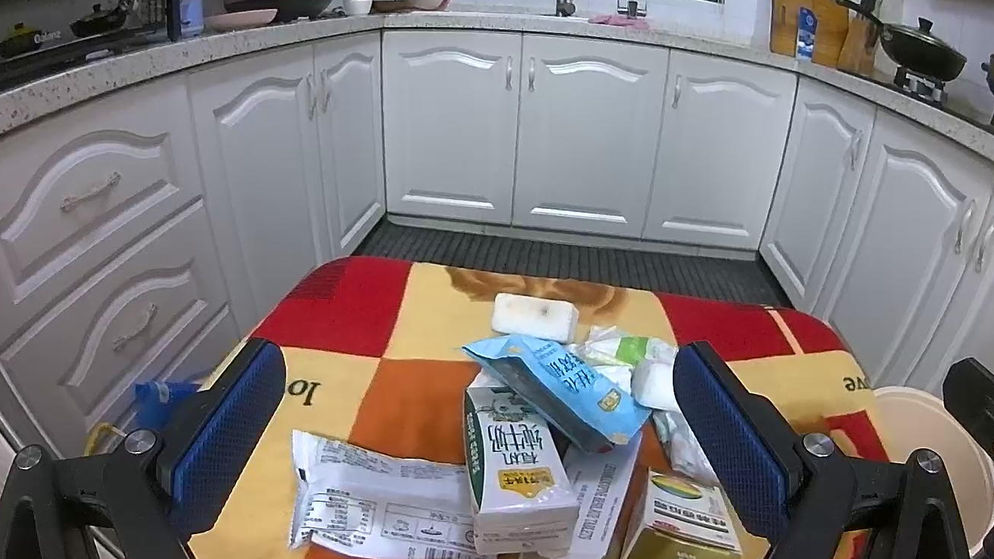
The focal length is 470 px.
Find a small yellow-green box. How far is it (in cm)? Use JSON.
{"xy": [682, 529], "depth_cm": 15.6}
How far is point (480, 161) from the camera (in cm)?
153.9
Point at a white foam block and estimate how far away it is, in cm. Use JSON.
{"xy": [532, 316], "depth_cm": 31.5}
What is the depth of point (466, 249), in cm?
156.4
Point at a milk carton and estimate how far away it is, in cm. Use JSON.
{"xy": [516, 469], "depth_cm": 20.9}
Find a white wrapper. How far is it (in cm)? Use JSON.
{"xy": [380, 503], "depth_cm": 21.9}
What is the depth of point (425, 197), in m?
1.629
